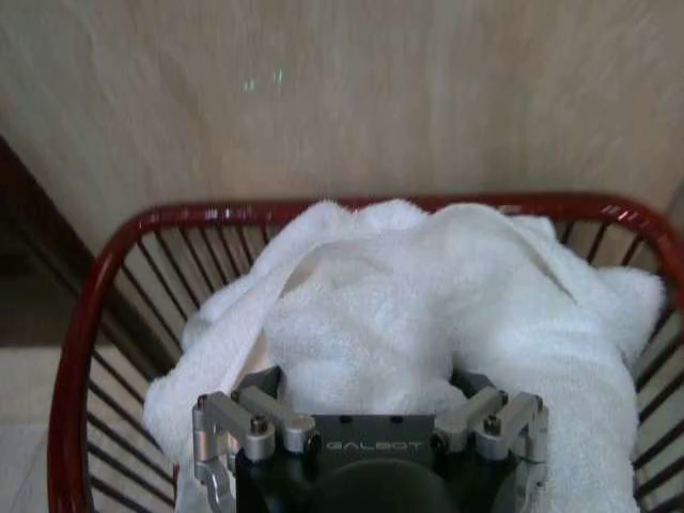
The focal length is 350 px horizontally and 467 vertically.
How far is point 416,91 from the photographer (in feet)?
0.718

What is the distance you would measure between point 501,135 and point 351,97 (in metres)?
0.103

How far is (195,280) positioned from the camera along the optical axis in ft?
1.083

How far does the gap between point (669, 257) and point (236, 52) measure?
284 mm

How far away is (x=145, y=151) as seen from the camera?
0.865ft

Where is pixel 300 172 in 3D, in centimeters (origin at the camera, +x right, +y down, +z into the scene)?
(-3.4, -5.2, 26.3)

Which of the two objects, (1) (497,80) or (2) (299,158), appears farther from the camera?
(2) (299,158)

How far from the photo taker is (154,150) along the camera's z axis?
0.262m

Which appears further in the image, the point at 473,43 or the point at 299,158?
the point at 299,158

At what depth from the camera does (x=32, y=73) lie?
0.231 m

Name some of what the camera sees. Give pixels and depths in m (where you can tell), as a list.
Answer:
- hamper (75, 353): 0.219 m
- white towel (428, 298)

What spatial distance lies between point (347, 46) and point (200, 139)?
0.122m

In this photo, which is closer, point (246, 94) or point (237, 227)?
point (246, 94)

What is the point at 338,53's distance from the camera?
208mm

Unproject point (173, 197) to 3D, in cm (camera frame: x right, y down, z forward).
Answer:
(-14.4, -4.2, 28.9)

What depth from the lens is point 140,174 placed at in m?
0.277

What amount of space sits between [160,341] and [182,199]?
19.1cm

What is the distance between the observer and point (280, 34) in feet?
0.672
